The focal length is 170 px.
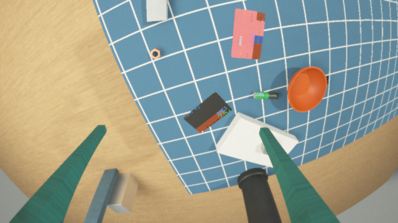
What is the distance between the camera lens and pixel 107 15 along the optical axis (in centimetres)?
23.4

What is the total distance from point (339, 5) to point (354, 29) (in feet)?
0.237

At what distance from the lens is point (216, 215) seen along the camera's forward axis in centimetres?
182.2

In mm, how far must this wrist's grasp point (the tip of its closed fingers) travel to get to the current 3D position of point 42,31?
1317

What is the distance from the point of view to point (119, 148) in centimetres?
121.0

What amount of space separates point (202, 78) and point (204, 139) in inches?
5.55

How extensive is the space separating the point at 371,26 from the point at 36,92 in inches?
73.42

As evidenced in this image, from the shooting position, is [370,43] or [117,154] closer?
[370,43]

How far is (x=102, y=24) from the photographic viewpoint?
24.0 centimetres

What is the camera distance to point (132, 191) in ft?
4.144

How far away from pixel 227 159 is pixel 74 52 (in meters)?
1.058

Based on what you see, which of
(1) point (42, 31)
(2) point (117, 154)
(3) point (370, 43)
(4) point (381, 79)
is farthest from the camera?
(2) point (117, 154)

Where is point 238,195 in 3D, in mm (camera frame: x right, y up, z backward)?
(407, -862, -1584)

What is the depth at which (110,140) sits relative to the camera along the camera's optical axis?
116.8cm

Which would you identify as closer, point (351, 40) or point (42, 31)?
point (351, 40)

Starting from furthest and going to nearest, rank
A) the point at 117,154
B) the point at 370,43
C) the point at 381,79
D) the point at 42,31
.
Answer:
the point at 117,154 > the point at 42,31 > the point at 381,79 > the point at 370,43

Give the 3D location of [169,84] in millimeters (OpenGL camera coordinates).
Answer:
(-54, 48, -307)

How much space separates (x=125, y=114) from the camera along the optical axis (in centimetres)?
105.6

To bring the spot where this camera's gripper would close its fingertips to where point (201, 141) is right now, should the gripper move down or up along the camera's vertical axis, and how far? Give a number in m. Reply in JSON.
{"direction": "down", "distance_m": 0.055}

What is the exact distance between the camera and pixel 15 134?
1.143 m

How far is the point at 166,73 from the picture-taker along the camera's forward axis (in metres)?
0.296

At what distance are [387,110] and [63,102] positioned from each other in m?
1.829

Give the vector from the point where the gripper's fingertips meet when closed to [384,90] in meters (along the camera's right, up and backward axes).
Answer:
(0.625, 0.081, -0.206)

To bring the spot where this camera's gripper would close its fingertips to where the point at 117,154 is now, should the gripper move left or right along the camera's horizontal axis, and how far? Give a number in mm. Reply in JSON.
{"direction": "left", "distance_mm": 650}

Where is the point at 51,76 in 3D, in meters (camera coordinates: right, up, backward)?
(-1.051, 0.254, -0.876)

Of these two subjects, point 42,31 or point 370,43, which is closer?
point 370,43

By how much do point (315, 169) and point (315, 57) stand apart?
5.679 ft
